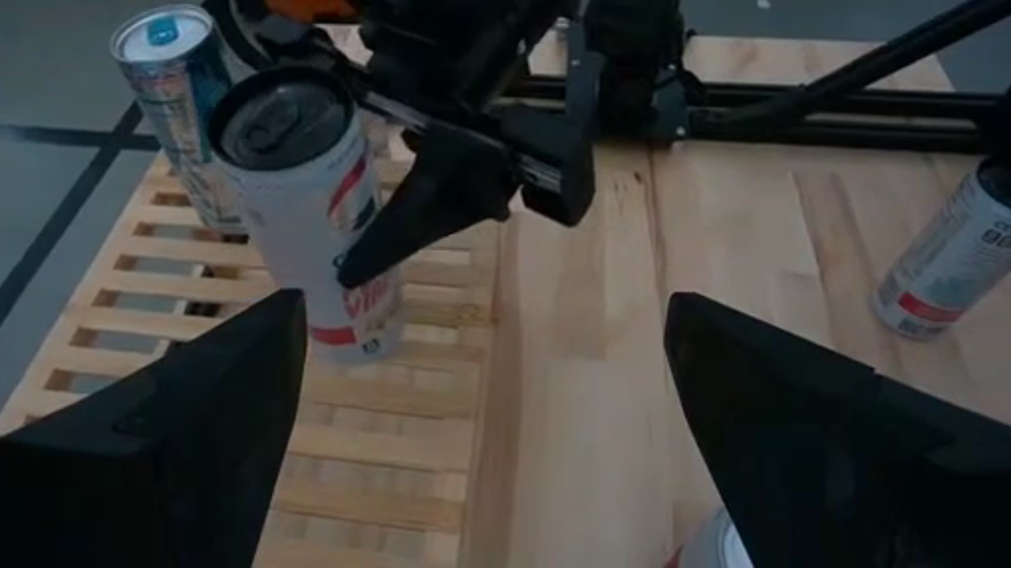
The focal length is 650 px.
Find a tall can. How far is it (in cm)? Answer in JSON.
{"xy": [287, 132], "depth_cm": 22.5}
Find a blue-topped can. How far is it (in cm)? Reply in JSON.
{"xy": [167, 44], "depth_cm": 32.1}
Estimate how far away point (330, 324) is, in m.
0.293
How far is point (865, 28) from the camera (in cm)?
224.6
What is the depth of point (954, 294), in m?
0.469
